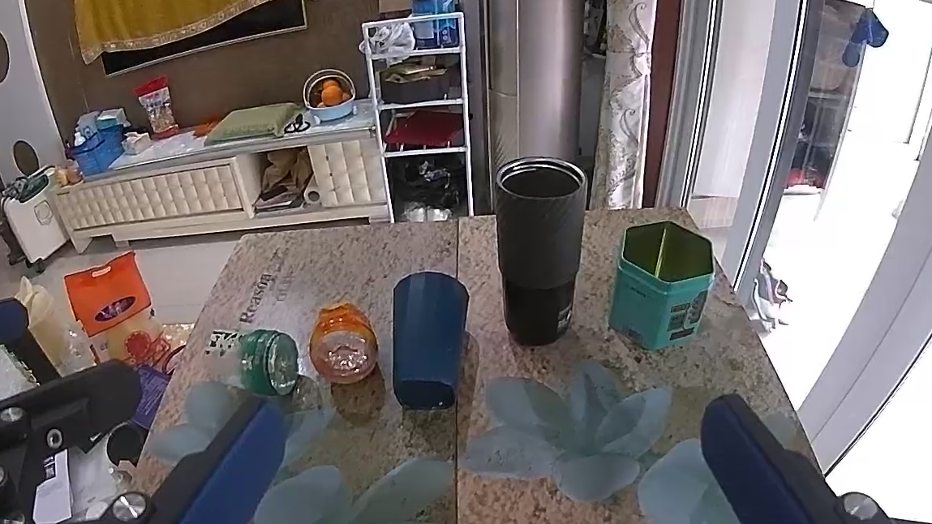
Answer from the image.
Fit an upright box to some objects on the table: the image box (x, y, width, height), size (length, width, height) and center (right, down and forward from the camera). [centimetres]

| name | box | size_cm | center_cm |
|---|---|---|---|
| green plastic bottle | [205, 329, 94, 67] | [8.5, 4.9, 6.3] | [-20.5, 10.5, 44.2] |
| orange bottle | [309, 302, 69, 82] | [6.0, 5.5, 6.3] | [-10.9, 8.1, 46.0] |
| blue cup | [393, 271, 76, 139] | [10.6, 6.5, 7.0] | [-2.9, 7.9, 44.9] |

